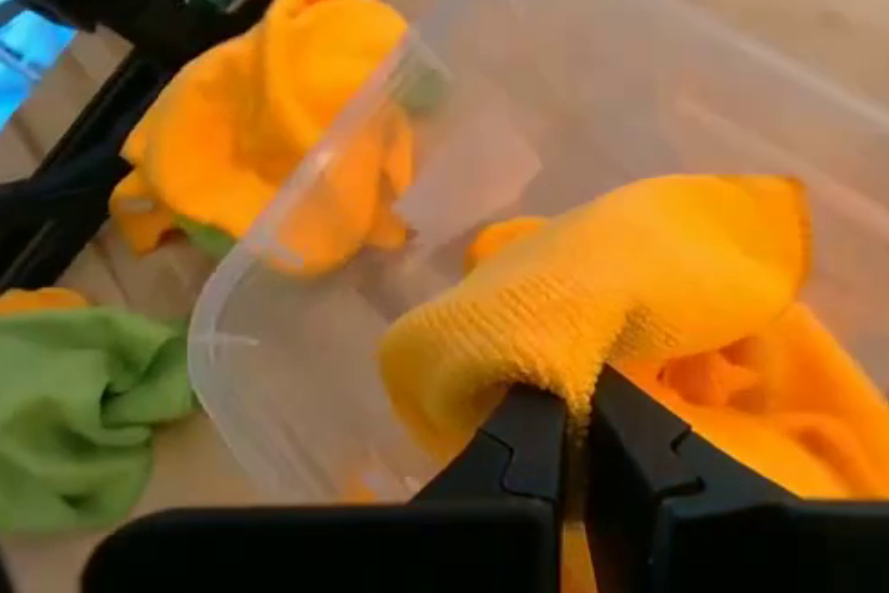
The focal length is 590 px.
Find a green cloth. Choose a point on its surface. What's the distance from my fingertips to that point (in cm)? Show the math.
Where the fingertips would meet: pixel (576, 381), depth ≈ 10.9 cm
Green cloth: pixel (57, 382), depth ≈ 33.9 cm
Forward = object depth − fingertip depth = 33.9 − 10.9 = 23.0 cm
Right of the fingertips ≈ -27.9 cm
Down from the fingertips ≈ 4.1 cm
Straight-line distance = √(forward² + right² + down²) = √(23.0² + (-27.9)² + 4.1²) = 36.4 cm
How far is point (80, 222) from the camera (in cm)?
45.1
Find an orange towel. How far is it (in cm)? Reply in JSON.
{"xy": [229, 128], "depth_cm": 35.8}
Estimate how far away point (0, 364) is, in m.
0.341
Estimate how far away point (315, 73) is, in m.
0.342
